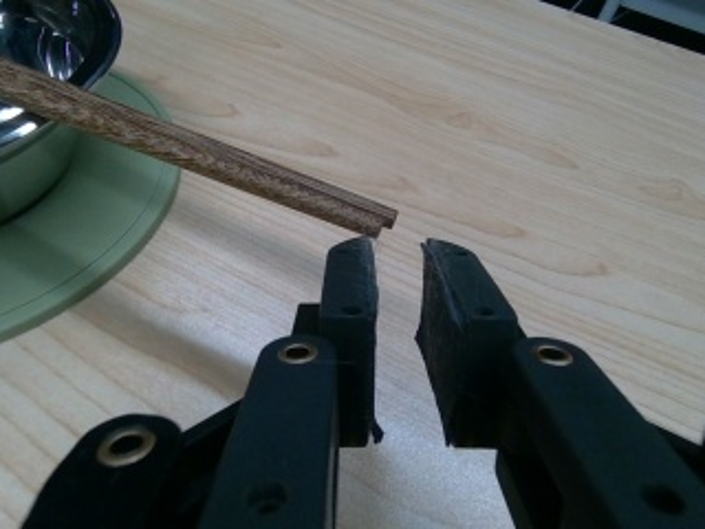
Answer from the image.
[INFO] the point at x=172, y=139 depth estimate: 4.2 in
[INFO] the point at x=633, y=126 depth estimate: 9.7 in
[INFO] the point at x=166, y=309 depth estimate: 5.8 in
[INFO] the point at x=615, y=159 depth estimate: 8.9 in
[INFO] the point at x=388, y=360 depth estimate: 5.7 in
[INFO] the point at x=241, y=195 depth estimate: 7.2 in
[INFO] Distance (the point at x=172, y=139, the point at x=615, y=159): 8.1 in
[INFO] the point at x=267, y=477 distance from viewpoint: 2.0 in
